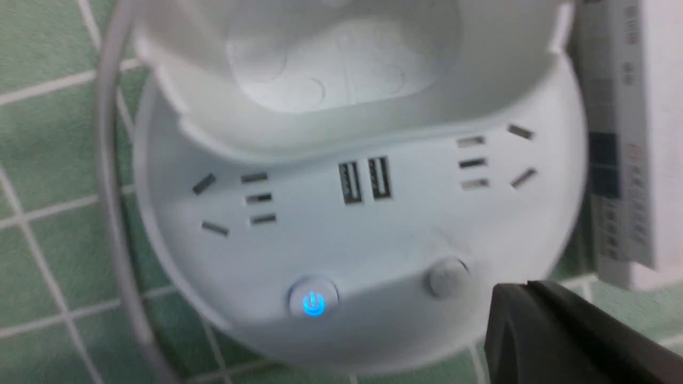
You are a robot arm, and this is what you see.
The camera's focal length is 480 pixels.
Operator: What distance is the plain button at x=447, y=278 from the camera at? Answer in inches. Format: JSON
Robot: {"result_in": 5.9}
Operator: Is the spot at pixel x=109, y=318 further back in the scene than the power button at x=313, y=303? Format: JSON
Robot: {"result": true}
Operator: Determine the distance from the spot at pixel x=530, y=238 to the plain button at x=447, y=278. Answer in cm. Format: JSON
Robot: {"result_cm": 2.8}
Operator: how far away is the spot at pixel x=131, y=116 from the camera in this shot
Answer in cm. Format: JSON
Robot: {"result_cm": 16.5}
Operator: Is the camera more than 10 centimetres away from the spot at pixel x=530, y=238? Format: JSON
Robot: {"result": true}
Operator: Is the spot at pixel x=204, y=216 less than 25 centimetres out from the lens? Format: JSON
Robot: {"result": true}
